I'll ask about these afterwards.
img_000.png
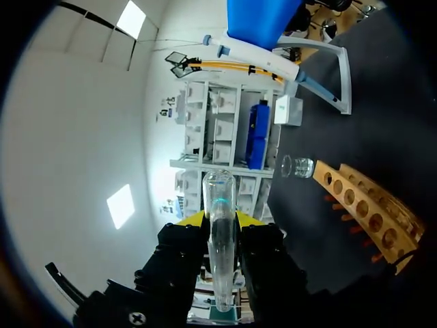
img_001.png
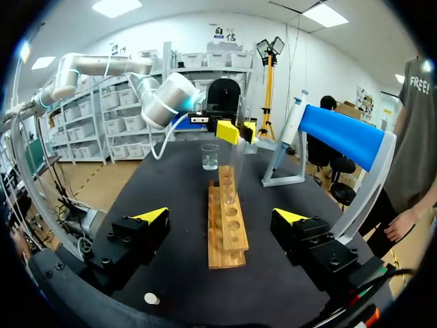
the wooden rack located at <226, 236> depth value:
0.20 m.
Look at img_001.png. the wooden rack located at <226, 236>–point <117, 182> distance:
2.03 m.
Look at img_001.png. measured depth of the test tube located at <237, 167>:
0.22 m.
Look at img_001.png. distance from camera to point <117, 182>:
1.60 m.
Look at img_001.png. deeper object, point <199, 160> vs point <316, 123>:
Point <199, 160>.
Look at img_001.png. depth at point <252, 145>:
0.65 m.
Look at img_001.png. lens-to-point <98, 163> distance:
2.05 m.
